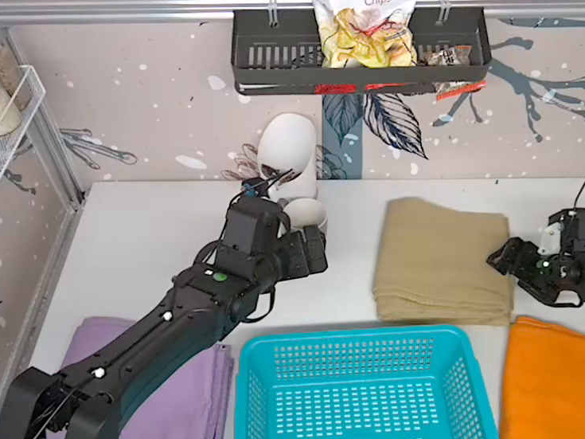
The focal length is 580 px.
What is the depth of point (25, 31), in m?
0.990
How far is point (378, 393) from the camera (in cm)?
93.8
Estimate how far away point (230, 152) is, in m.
1.224
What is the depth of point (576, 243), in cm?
85.8
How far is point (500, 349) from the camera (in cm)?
99.9
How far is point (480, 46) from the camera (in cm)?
93.2
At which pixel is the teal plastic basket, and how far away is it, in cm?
(323, 430), 90.4 cm
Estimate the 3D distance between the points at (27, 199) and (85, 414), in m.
0.814
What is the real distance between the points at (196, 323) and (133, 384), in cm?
9.9
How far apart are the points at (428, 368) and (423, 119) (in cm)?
51.2
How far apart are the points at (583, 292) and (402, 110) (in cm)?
52.9
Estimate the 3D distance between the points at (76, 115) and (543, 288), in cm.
91.7
